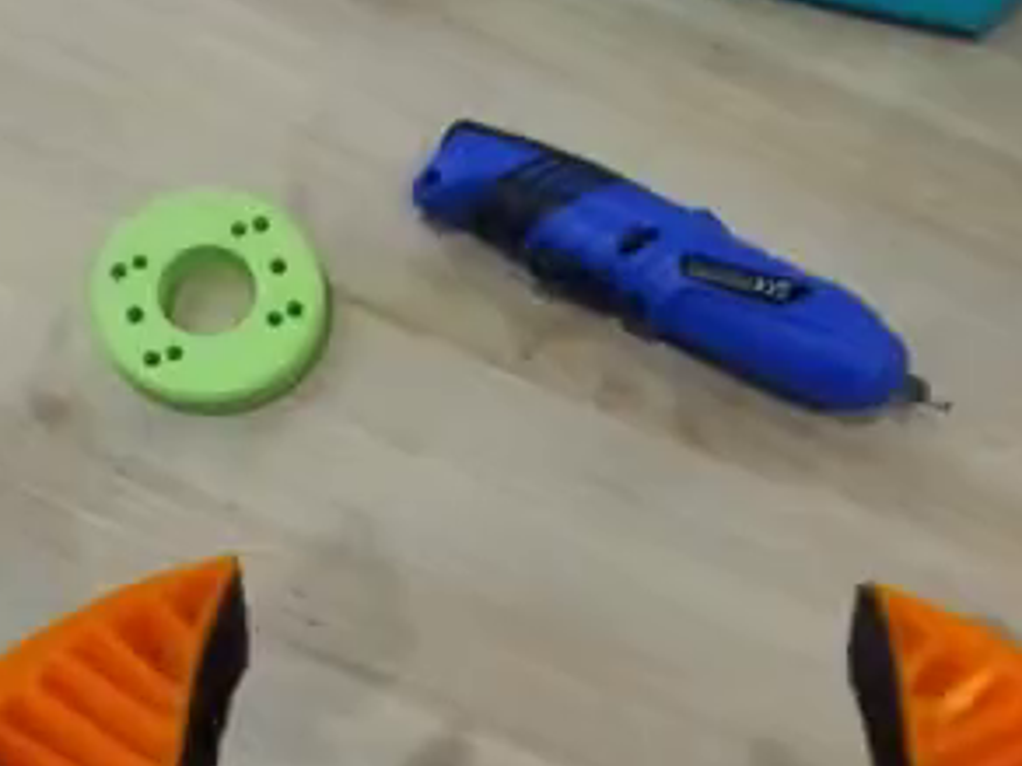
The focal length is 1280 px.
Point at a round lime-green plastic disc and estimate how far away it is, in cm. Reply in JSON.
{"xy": [211, 295], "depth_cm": 50.8}
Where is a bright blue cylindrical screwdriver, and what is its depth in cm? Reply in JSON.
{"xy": [666, 260], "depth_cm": 49.0}
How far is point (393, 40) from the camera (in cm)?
54.9
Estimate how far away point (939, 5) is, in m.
0.556
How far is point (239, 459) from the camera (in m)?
0.501
